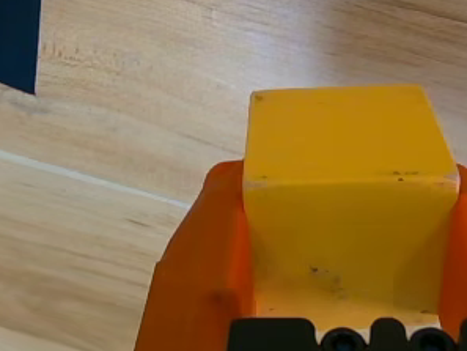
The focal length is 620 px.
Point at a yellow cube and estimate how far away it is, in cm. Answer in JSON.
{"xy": [351, 172], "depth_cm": 12.1}
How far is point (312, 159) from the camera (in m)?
0.125
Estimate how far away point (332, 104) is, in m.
0.141
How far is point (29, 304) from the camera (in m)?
0.274
